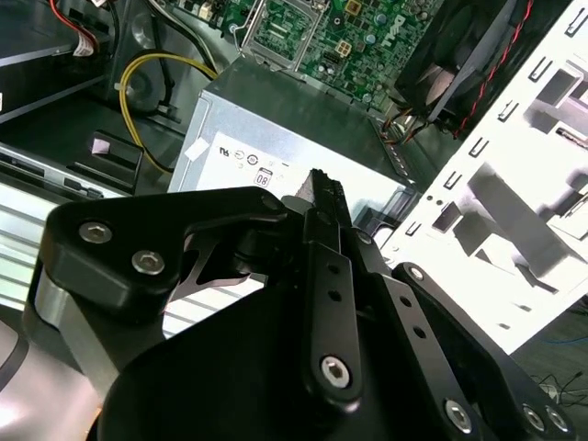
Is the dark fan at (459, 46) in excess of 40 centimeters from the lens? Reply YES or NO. NO.
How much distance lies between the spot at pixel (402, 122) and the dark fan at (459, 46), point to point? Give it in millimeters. Approximately 102 millimeters.
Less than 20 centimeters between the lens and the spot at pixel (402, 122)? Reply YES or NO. NO.
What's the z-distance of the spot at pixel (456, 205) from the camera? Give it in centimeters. Approximately 38 centimeters.
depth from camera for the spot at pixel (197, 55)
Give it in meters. Approximately 0.33 meters.
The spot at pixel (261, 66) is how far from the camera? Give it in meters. Approximately 0.31 meters.
